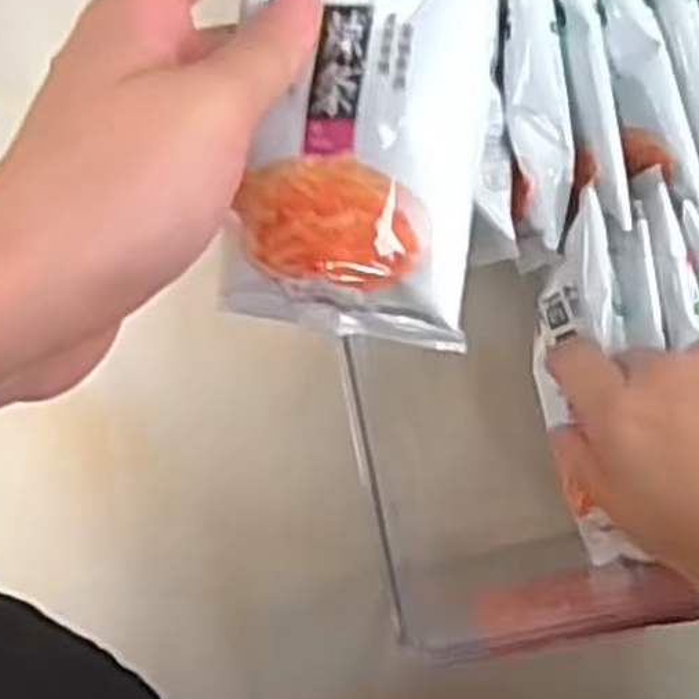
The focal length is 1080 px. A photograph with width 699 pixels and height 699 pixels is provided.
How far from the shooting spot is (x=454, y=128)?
0.26 metres

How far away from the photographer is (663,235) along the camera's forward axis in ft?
1.34

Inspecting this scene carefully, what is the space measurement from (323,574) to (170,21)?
0.30 m

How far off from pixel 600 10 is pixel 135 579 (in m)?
0.31

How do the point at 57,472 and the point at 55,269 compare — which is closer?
the point at 55,269

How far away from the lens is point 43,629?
0.37m

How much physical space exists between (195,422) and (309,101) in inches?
10.08

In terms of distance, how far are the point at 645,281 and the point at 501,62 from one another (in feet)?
0.34

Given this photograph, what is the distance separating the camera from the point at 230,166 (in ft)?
0.77

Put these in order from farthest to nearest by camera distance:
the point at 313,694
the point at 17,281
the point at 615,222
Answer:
the point at 313,694 > the point at 615,222 > the point at 17,281

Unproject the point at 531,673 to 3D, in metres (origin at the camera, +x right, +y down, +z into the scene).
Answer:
(0.081, 0.142, 0.492)

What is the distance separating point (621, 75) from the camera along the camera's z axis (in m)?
0.42

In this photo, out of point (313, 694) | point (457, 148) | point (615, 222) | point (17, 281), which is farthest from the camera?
point (313, 694)

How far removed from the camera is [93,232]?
21.1 centimetres

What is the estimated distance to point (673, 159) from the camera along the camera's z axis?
0.41m

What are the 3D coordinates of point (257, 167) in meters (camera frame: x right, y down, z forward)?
(-0.023, -0.046, 0.270)

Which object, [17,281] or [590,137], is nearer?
[17,281]

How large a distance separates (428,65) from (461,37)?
0.036ft

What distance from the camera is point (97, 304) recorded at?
8.64 inches

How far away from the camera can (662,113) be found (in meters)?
0.41

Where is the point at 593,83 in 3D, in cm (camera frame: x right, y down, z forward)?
(9.5, -10.4, 41.0)

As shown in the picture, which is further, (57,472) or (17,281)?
(57,472)

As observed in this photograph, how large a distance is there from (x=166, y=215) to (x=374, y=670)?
0.32 meters
